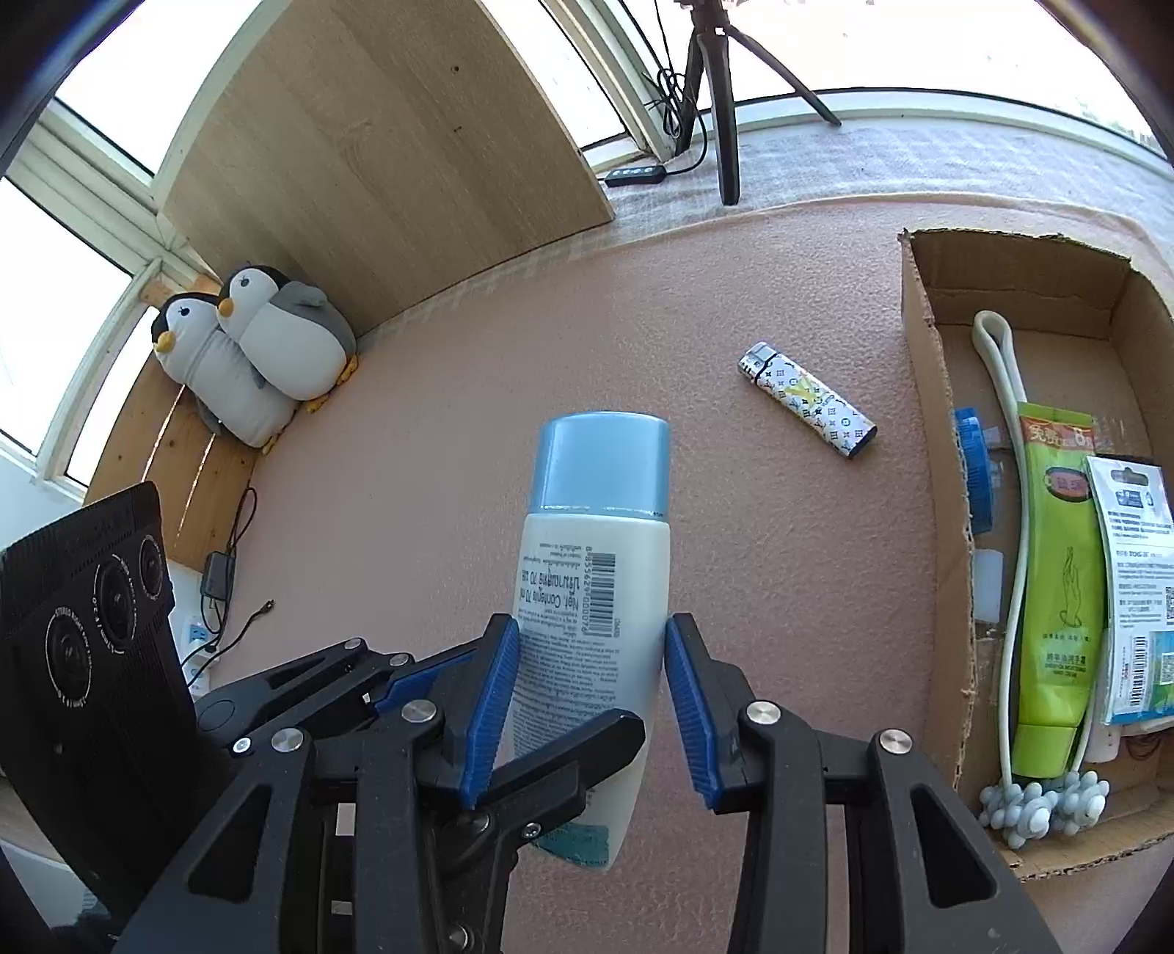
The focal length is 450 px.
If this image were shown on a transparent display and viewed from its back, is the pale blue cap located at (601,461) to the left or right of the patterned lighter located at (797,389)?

Right

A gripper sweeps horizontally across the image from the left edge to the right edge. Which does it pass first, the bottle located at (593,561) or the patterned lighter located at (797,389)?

The bottle

